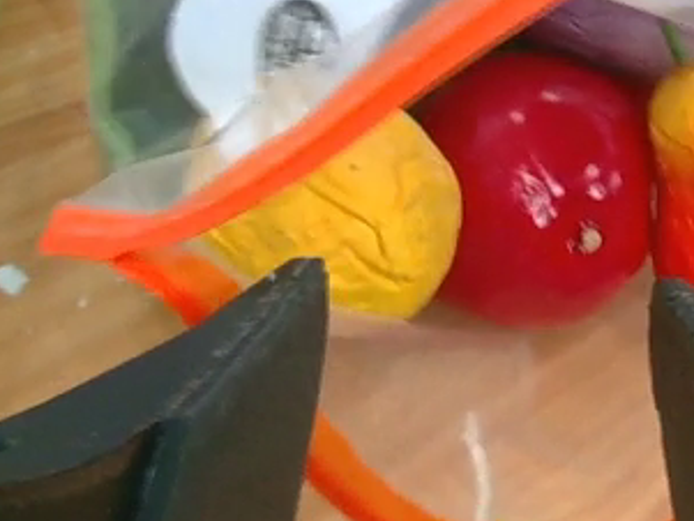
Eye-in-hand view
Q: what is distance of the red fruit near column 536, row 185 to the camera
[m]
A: Close to 0.214 meters.
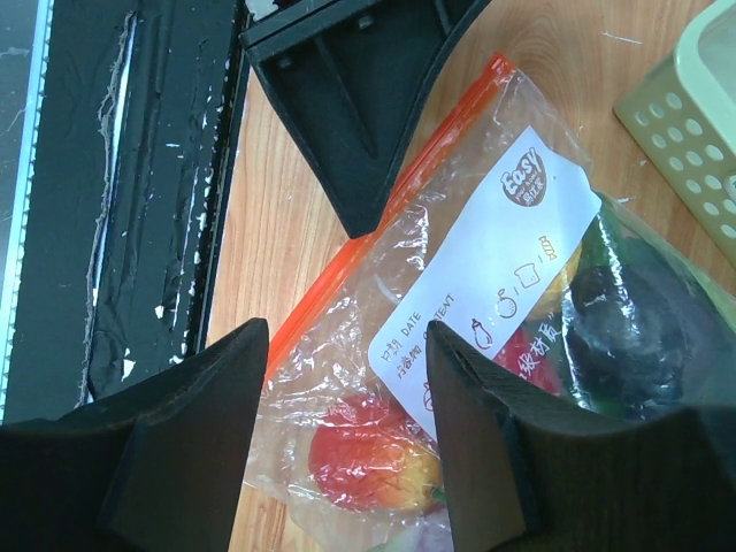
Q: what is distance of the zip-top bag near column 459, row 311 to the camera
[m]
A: Close to 0.199 meters.
